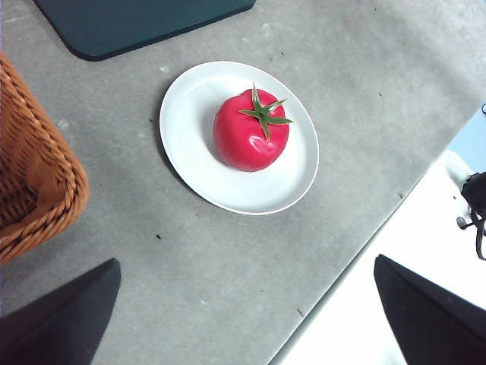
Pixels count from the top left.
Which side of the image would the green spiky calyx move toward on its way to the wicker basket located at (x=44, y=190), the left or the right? Left.
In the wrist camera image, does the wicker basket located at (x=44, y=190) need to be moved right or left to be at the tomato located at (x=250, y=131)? Right.
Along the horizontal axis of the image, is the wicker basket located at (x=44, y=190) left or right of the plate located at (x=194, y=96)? Left.
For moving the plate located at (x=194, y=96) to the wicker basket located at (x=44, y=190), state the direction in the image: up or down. Down.
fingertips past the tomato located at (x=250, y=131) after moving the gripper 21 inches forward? Yes.
